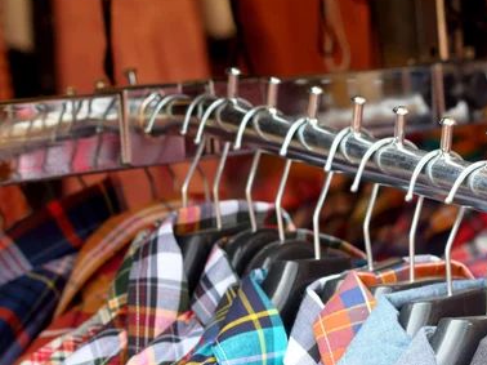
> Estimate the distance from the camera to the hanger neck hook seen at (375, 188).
Approx. 108.9 centimeters
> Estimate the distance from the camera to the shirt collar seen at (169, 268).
Approx. 114.0 centimeters
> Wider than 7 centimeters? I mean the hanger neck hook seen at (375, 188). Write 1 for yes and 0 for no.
0
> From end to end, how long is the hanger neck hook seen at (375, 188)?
Approx. 11.2 centimeters
